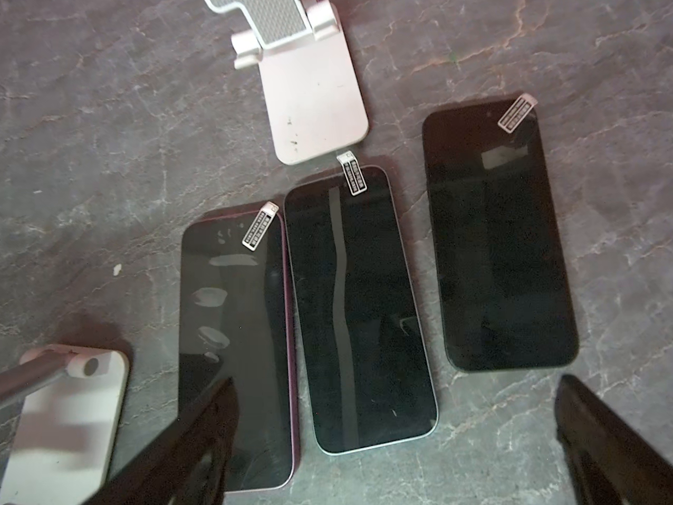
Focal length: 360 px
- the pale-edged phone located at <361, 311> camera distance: 20.9 centimeters
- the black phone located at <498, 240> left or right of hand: right
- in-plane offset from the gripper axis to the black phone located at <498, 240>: right: 6.2 centimeters and down: 2.6 centimeters
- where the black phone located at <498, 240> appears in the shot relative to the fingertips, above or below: above
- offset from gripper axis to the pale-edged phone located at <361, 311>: left: 1.8 centimeters and down: 6.0 centimeters
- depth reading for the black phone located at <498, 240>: 21.0 centimeters
